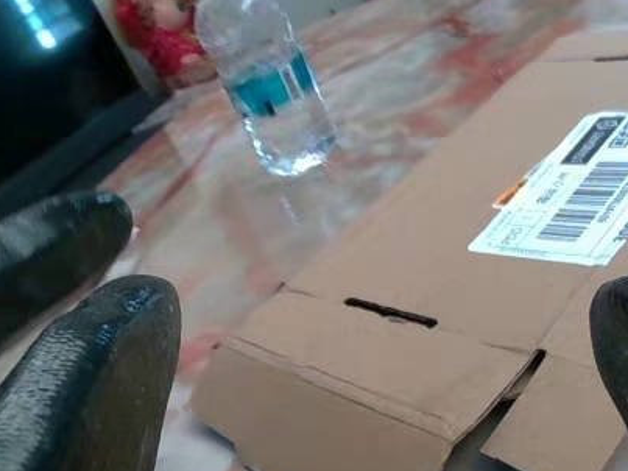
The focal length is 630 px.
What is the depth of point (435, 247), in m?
0.229
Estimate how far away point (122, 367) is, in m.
0.073
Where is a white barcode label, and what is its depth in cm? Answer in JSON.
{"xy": [583, 201], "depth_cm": 21.7}
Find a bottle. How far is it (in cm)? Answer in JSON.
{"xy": [254, 50], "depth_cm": 36.5}
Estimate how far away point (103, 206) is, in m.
0.190
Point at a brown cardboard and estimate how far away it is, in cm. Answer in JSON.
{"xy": [348, 404], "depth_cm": 19.0}
